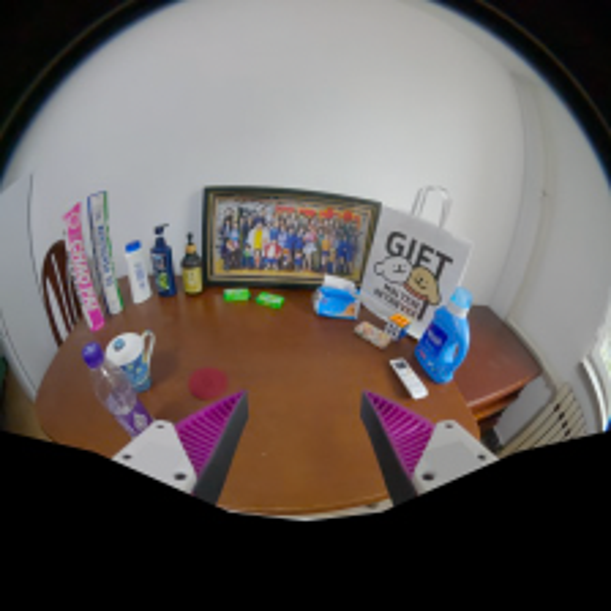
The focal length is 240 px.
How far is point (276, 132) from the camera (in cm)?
62.6
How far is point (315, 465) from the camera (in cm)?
35.0
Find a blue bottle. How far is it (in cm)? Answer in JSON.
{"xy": [448, 334], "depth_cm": 50.4}
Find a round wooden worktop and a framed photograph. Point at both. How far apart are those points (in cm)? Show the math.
Round wooden worktop: at (287, 396), depth: about 47.4 cm
Framed photograph: at (290, 238), depth: about 78.1 cm
Difference in the image plane: about 41.5 cm
Depth difference = 78.1 - 47.4 = 30.7 cm
Distance = sqrt(difference in the image plane^2 + depth difference^2) = sqrt(41.5^2 + 30.7^2) = 51.6 cm
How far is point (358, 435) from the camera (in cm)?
41.1
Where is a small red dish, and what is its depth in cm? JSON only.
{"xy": [208, 377], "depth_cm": 47.9}
